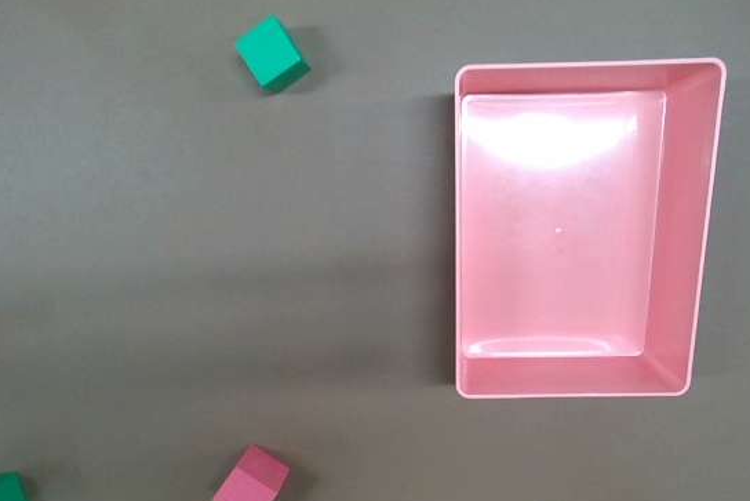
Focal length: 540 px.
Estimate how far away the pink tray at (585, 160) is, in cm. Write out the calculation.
Actual span: about 32.6 cm
Opposite edges: (589, 64), (591, 396)
Span in pixels = sqrt((591 - 589)^2 + (396 - 64)^2) = 332 px
Depth = focal length * actual span / span in pixels = 540 * 32.6 / 332 = 53.0 cm
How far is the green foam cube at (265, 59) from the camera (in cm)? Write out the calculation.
Actual span: about 4.9 cm
Opposite edges: (251, 69), (292, 42)
Span in pixels = sqrt((292 - 251)^2 + (69 - 42)^2) = 49 px
Depth = focal length * actual span / span in pixels = 540 * 4.9 / 49 = 54.0 cm
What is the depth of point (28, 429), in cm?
70.2
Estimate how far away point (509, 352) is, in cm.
64.9
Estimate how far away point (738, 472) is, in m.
0.684
